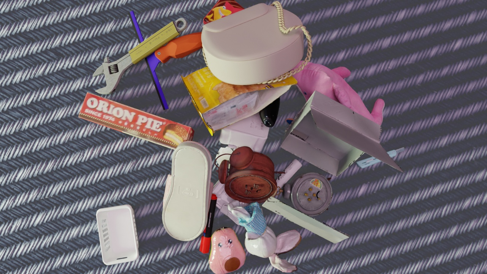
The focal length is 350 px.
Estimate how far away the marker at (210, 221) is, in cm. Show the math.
Edges: (213, 194), (203, 253)
Physical size across the view ~ 14.3 cm
Size in the image = sqrt((213 - 203)**2 + (253 - 194)**2) = 60 px
Distance from the camera = focal length * physical size / size in the image = 350 * 14.3 / 60 = 83.4 cm
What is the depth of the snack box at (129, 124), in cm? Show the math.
Edges: (82, 103), (191, 140)
Physical size across the view ~ 26.1 cm
Size in the image = sqrt((191 - 82)**2 + (140 - 103)**2) = 115 px
Distance from the camera = focal length * physical size / size in the image = 350 * 26.1 / 115 = 79.4 cm
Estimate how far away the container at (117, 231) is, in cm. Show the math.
Edges: (113, 206), (121, 263)
Physical size across the view ~ 13.4 cm
Size in the image = sqrt((121 - 113)**2 + (263 - 206)**2) = 58 px
Distance from the camera = focal length * physical size / size in the image = 350 * 13.4 / 58 = 80.9 cm
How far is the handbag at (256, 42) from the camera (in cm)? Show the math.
Edges: (202, 42), (311, 42)
Physical size across the view ~ 23.4 cm
Size in the image = 311 - 202 = 109 px
Distance from the camera = focal length * physical size / size in the image = 350 * 23.4 / 109 = 75.1 cm
